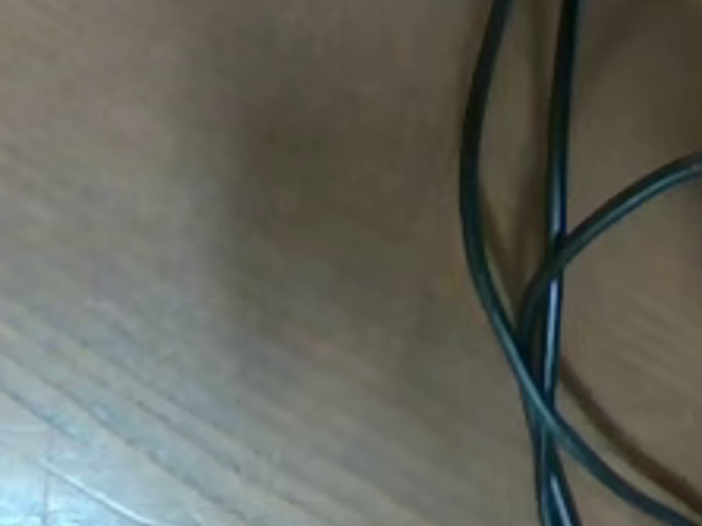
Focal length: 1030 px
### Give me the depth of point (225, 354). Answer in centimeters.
26.7 cm

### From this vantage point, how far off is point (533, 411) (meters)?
0.274 m

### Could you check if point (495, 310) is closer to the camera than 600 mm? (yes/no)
Yes

